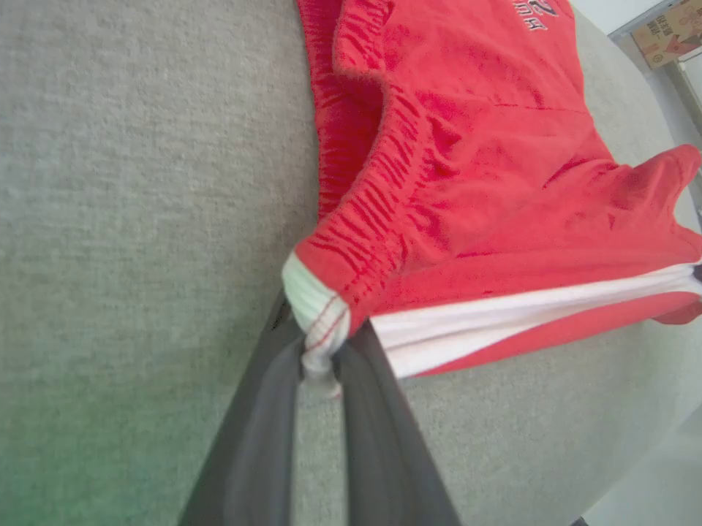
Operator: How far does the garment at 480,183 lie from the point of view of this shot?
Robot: Approximately 6.4 in.
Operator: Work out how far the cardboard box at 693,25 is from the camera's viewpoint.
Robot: 80.2 in, roughly.
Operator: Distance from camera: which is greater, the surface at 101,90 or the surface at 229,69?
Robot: The more distant is the surface at 229,69.
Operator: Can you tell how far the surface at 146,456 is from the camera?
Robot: It's roughly 3.7 in from the lens.
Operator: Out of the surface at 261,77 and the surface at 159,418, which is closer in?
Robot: The surface at 159,418 is closer to the camera.
